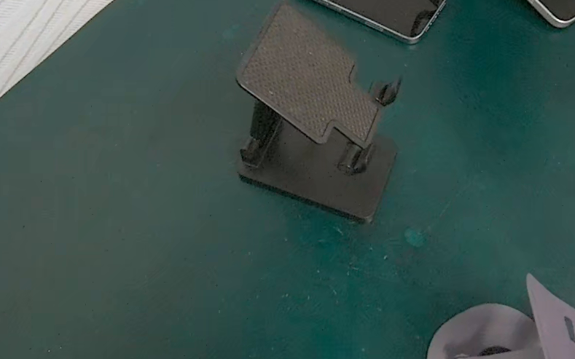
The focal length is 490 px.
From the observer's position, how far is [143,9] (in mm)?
503

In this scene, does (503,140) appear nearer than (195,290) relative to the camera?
No

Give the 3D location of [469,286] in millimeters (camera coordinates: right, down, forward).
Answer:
(125, 68, 334)

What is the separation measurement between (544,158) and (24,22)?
47.2 centimetres

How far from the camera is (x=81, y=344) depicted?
349 millimetres

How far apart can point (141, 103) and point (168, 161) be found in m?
0.07

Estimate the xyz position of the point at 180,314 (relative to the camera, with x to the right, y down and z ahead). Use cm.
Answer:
(-7.5, 8.8, 35.0)

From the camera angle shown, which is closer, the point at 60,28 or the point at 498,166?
the point at 498,166

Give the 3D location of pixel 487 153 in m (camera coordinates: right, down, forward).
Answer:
(0.158, -0.020, 0.381)

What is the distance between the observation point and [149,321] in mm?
351

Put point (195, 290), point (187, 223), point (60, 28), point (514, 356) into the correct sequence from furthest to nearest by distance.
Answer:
point (60, 28) → point (187, 223) → point (195, 290) → point (514, 356)

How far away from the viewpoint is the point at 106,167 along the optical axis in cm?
41.7

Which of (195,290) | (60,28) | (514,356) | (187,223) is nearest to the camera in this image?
(514,356)

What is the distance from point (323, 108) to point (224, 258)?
0.13 meters

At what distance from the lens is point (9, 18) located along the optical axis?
45.3cm

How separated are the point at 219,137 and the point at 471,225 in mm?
212

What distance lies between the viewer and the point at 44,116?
451 millimetres

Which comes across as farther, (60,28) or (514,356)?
(60,28)

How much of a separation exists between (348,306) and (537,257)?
136 mm

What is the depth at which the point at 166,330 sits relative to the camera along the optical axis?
346 mm

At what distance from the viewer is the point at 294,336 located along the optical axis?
0.33 m

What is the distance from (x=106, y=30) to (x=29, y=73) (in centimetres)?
8.1

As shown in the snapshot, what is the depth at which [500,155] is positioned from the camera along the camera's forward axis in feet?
1.24
